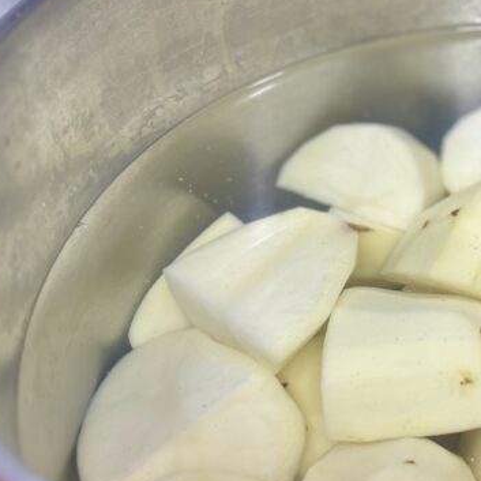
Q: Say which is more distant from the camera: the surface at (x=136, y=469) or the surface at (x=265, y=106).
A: the surface at (x=265, y=106)
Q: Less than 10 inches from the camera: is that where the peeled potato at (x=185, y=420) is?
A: no
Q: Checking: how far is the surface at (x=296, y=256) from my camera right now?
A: 17 inches
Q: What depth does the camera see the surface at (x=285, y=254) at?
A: 17 inches
